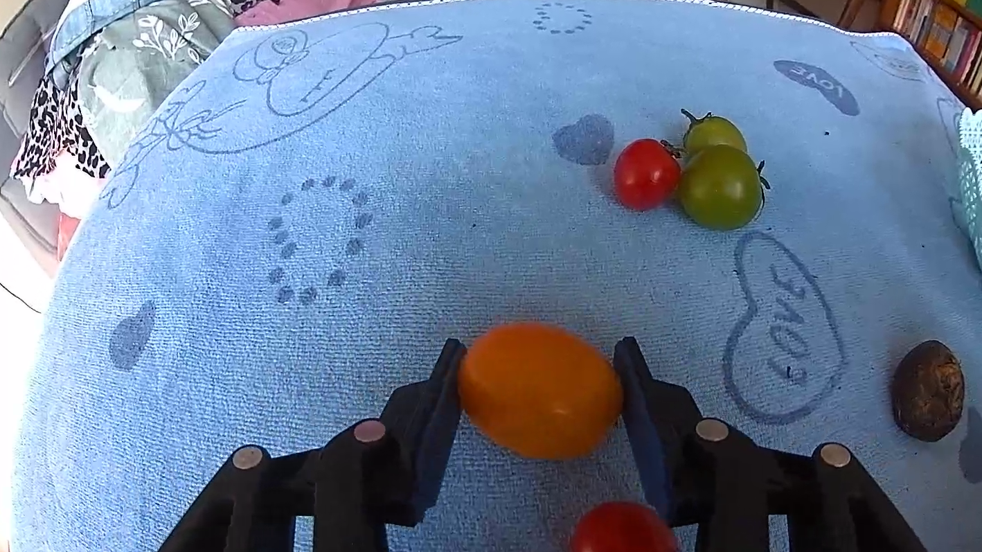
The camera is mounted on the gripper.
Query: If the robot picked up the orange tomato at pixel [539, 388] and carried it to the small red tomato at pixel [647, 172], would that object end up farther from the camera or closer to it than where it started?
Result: farther
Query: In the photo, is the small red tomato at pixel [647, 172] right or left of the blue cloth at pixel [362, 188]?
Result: right
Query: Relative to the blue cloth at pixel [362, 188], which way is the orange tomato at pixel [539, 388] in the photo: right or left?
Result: right
